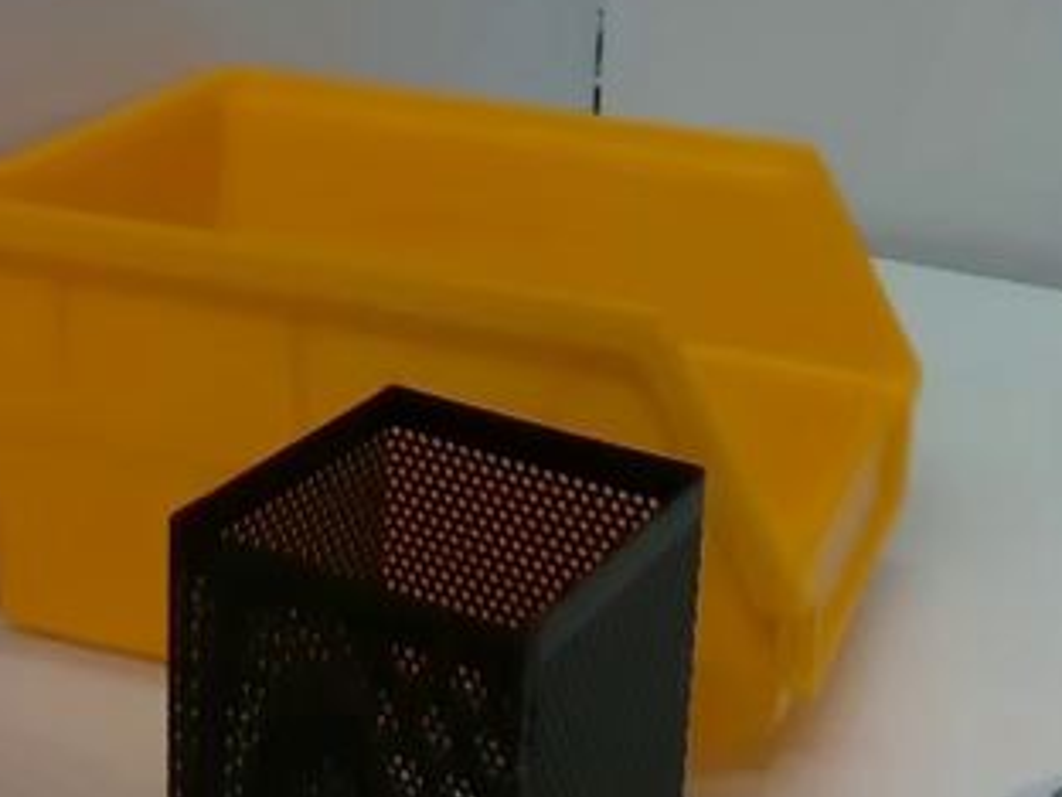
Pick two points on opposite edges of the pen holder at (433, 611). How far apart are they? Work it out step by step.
Actual span ≈ 9.5 cm
Edge pixels: (171, 660), (689, 660)
Span in pixels = 689 - 171 = 518 px
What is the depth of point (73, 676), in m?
0.514
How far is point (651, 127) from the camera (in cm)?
57.6
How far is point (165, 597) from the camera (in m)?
0.508
